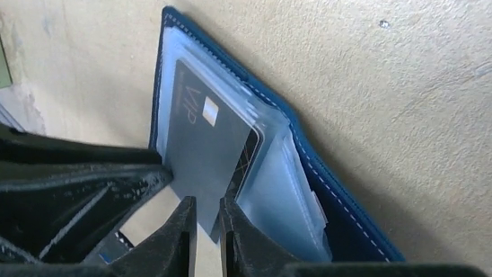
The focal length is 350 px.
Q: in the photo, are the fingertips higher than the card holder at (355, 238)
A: Yes.
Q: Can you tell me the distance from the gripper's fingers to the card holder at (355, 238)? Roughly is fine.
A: Distance is 0.06 meters.
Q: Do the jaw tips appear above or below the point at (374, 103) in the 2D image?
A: In the 2D image, the jaw tips are below the point at (374, 103).
